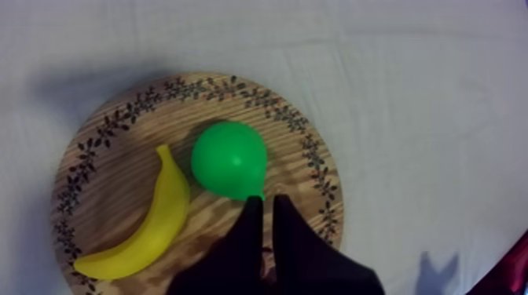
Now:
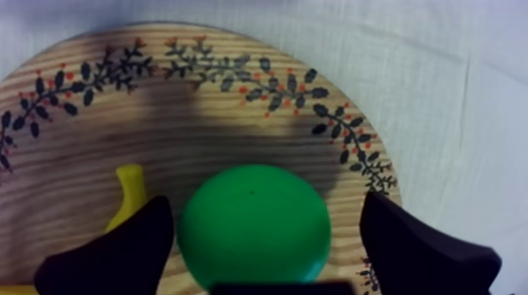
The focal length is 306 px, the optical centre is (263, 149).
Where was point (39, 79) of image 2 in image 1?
[106, 117]
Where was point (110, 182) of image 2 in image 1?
[152, 162]
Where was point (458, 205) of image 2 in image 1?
[376, 129]
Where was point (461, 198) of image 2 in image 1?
[376, 124]
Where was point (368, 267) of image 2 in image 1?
[317, 181]
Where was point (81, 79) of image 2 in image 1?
[128, 111]
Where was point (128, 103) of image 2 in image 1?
[153, 117]
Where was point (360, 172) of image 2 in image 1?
[280, 120]
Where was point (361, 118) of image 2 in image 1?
[268, 91]
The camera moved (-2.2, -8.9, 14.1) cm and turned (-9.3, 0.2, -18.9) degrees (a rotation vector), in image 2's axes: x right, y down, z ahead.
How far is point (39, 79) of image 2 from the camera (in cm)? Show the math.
In image 1: (106, 117)
Lens distortion: too large to triangulate
Depth: about 11.4 cm
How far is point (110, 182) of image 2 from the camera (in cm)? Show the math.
In image 1: (152, 162)
Lens distortion: too large to triangulate
Depth: about 14.6 cm
